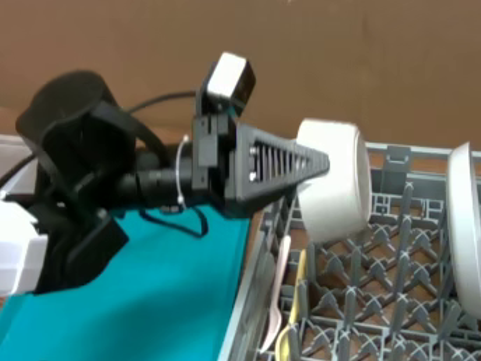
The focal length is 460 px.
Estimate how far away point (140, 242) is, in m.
0.650
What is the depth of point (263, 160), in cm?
36.3
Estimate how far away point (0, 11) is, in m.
0.738
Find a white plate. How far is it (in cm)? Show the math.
Position in the image: (464, 210)
Opposite edges: (457, 147), (474, 317)
Size in pixels = sqrt((474 - 457)^2 + (317 - 147)^2) = 171 px
True size ≈ 15.9 cm
Depth = focal length * true size / size in pixels = 460 * 15.9 / 171 = 42.8 cm
